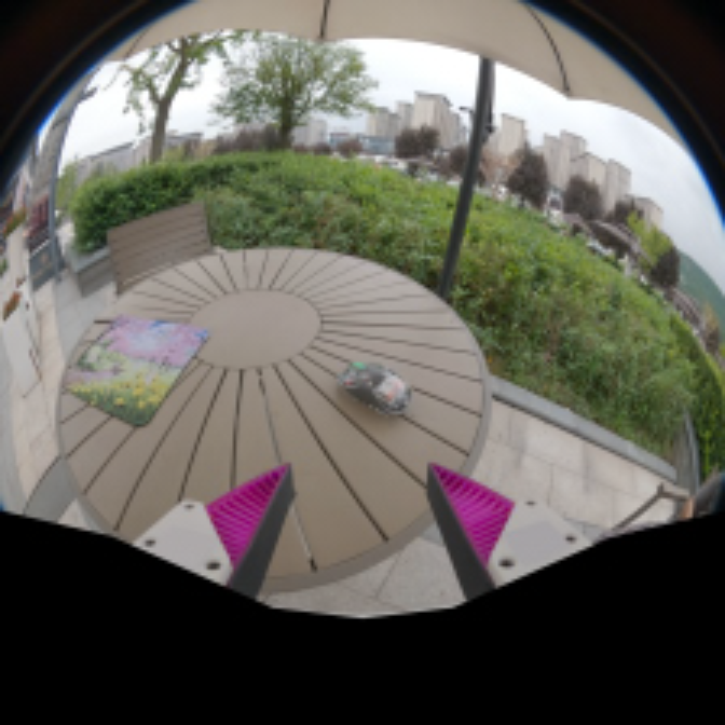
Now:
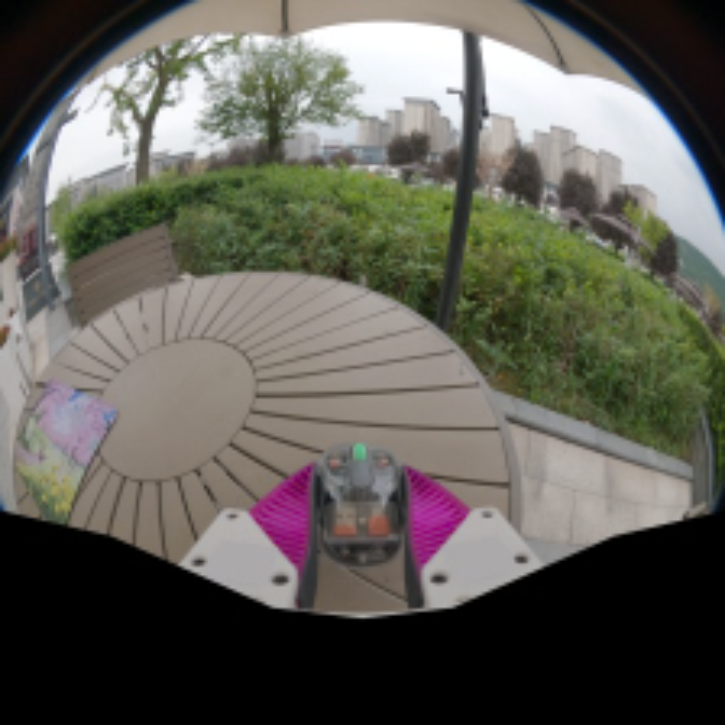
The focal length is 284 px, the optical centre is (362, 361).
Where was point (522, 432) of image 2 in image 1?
[506, 409]
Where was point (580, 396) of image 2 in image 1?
[562, 384]
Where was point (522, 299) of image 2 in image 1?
[512, 292]
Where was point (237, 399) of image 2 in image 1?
[309, 324]
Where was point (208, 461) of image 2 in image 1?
[297, 355]
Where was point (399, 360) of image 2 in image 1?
[413, 312]
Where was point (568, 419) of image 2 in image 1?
[548, 402]
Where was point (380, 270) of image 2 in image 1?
[386, 257]
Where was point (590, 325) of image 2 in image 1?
[575, 321]
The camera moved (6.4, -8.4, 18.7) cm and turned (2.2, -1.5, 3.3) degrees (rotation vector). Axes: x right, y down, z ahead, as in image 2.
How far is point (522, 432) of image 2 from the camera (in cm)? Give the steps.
In image 1: (506, 409)
Lens distortion: too large to triangulate
Estimated depth: about 137.9 cm
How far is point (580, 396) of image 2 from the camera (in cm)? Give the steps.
In image 1: (562, 384)
Lens distortion: too large to triangulate
Estimated depth: about 144.9 cm
